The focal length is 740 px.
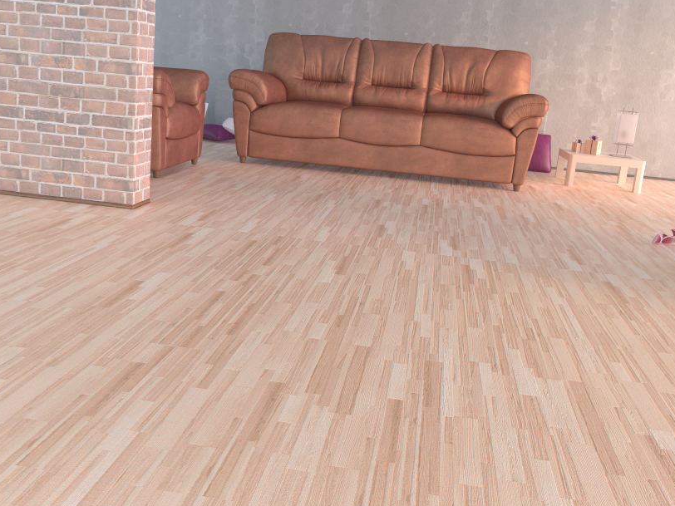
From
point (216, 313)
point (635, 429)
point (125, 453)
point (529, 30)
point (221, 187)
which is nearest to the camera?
point (125, 453)

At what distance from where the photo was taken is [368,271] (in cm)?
268

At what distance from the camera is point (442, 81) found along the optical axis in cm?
557

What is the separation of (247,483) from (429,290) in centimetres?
135

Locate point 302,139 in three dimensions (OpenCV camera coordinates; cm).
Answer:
(-25, -80, 512)

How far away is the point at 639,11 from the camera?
623 cm

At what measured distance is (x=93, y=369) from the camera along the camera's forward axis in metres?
1.66

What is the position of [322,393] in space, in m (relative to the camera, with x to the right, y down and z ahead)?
(-0.03, 0.31, 1.64)

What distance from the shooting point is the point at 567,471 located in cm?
140

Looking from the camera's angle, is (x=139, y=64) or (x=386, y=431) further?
(x=139, y=64)

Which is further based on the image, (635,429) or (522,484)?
(635,429)

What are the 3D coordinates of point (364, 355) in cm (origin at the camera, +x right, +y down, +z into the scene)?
(7, 26, 188)

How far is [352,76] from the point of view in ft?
18.5

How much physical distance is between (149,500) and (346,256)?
1.75 meters

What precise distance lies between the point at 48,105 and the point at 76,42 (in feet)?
1.03

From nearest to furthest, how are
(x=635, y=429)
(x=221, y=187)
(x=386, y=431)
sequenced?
(x=386, y=431) → (x=635, y=429) → (x=221, y=187)

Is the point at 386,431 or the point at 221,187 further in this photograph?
the point at 221,187

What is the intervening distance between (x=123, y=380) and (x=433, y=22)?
18.2 feet

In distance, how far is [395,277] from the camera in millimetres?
2620

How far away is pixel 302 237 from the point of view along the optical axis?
3.12m

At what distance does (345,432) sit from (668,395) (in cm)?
85

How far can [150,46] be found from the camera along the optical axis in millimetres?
3351

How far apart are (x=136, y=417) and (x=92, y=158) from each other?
2.16m
